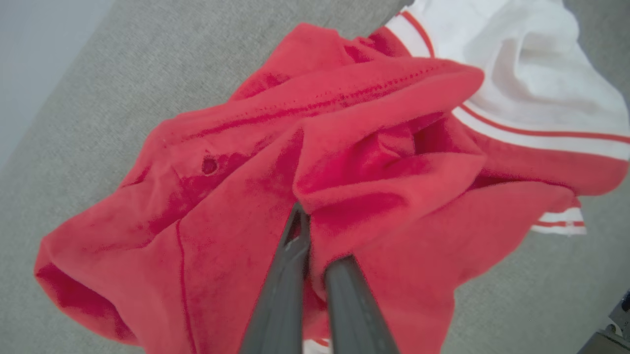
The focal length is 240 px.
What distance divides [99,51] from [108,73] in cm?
2.1

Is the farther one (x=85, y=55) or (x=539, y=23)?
(x=85, y=55)

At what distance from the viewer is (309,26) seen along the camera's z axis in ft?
0.487

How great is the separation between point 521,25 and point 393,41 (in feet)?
0.258

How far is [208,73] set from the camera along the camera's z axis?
0.161 m

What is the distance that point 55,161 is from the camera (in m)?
0.174

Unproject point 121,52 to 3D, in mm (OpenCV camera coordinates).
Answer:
(-142, -87, 171)

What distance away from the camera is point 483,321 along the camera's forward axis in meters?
0.159

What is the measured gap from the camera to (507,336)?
0.162 meters

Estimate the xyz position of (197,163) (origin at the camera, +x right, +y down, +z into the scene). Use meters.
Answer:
(-0.065, -0.004, 0.134)

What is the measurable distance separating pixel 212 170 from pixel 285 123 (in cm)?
4.9

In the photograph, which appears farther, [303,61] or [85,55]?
[85,55]

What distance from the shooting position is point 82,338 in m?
0.168

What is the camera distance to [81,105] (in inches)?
6.83

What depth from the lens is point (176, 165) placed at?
0.136 m

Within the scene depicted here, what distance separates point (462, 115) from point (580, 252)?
0.430 ft
